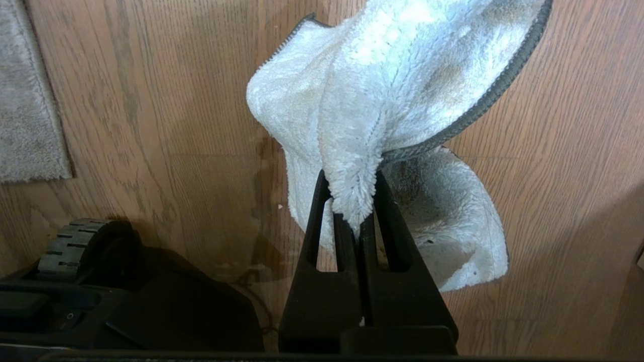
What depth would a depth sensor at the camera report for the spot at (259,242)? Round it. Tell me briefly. 52 cm from the camera.
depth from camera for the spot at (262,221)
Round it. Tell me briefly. Estimated at 51 cm.
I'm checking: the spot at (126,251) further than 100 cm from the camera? No.
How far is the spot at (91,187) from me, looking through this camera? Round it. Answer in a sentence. Its depth is about 49 cm.
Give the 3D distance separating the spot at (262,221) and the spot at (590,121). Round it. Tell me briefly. 49 cm
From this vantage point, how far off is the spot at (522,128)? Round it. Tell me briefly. About 45 cm.
